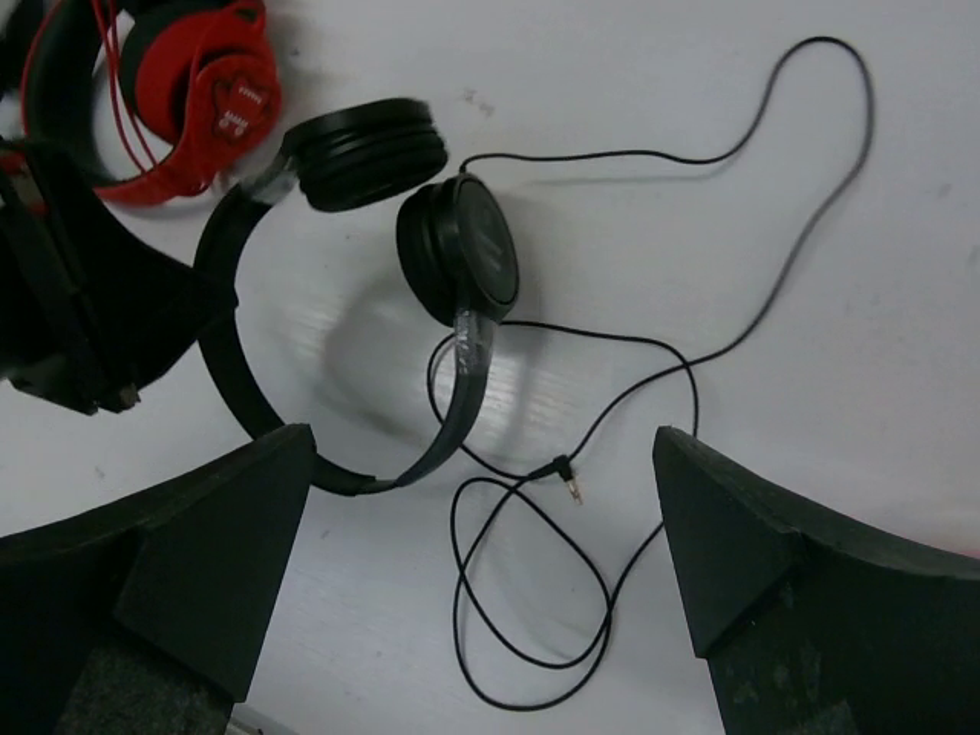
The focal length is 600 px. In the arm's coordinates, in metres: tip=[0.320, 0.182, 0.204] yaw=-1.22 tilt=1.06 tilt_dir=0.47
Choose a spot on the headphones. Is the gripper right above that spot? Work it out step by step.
Headphones: pixel (199, 83)
Going straight down, the gripper lands at: (567, 458)
Gap right in the image ≈ -0.188 m
Gap up in the image ≈ 0.199 m
Image right, in the arm's axes = (cos(yaw), sin(yaw)) = (cos(-1.22), sin(-1.22)) = (0.344, -0.939)
Image up, in the arm's axes = (-sin(yaw), cos(yaw)) = (0.939, 0.344)
Move = gap right × image right + gap up × image up = -0.188 × (0.344, -0.939) + 0.199 × (0.939, 0.344) = (0.122, 0.245) m
Target = tip + move = (0.320, 0.182) + (0.122, 0.245) = (0.442, 0.427) m
Distance to move = √(0.122² + 0.245²) = 0.274 m
Lined up (within 0.02 m)? 0.274 ≥ 0.02, so no
